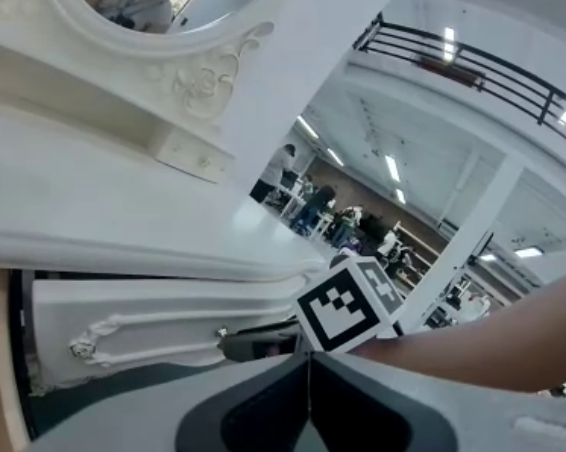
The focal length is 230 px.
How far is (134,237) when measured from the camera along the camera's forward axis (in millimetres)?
195

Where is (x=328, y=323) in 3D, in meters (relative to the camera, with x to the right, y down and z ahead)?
(0.035, 0.078, 0.169)

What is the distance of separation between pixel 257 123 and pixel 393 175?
152.07 inches

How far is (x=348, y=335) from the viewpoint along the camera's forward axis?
0.16m

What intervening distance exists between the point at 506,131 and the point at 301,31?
2.55 meters

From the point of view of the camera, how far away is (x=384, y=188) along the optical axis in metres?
4.20

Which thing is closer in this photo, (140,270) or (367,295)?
(367,295)

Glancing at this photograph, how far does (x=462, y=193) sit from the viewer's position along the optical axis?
10.651ft

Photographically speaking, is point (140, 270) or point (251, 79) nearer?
point (140, 270)

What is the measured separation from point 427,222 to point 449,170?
106.1 centimetres

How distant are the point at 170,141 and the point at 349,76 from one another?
3.17 m

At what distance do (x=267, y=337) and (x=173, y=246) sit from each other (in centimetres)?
13.0

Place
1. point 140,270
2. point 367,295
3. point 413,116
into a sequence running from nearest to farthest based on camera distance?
1. point 367,295
2. point 140,270
3. point 413,116

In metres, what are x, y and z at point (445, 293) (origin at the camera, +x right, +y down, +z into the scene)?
(1.597, 0.662, 1.872)

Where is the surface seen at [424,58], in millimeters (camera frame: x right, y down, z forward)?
(1843, -2352, 2416)

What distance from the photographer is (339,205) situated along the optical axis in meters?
4.59

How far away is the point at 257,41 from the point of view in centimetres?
50.4

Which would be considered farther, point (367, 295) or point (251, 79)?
point (251, 79)

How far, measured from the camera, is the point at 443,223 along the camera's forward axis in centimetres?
364.6

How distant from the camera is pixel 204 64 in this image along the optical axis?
0.47m

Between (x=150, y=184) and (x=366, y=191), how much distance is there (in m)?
4.50

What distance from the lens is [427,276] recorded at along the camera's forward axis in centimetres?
196.0

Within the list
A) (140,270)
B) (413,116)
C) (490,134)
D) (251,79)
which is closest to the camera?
(140,270)
